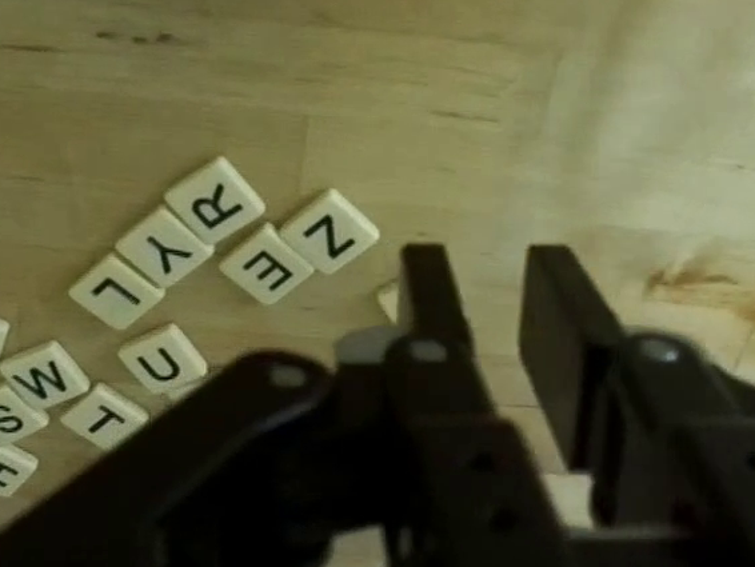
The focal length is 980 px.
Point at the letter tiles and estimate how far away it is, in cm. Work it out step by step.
Location: (215, 202)
Endpoints: (185, 223), (246, 180)
Apparent size = sqrt((246 - 185)^2 + (223 - 180)^2) = 75 px
Actual size ≈ 2.0 cm
Depth = focal length * actual size / apparent size = 980 * 2.0 / 75 = 26.1 cm
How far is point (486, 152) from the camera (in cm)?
24.0
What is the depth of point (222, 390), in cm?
11.8
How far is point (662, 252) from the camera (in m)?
0.257
